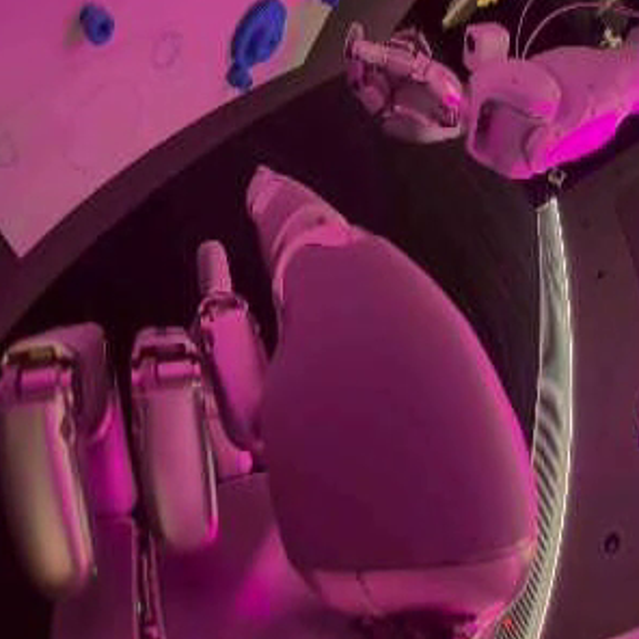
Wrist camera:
how far is pixel <193, 65> from pixel <46, 180> in real life
A: 72 mm
B: 444 mm
C: 242 mm
D: 132 mm
D
Do you think pixel <359, 5> or pixel <46, 180> is closer to the camera?
A: pixel <359, 5>
B: pixel <46, 180>
B
What's the distance to pixel <173, 33> from the camera position?
A: 202 mm
B: 141 mm
B
I need the depth offset of pixel <193, 65> relative to pixel <143, 11>, please.
A: 75 mm
B: 119 mm
A
Between pixel <59, 126> and pixel <370, 20>, what's closest to the camera?
A: pixel <370, 20>
B: pixel <59, 126>
B
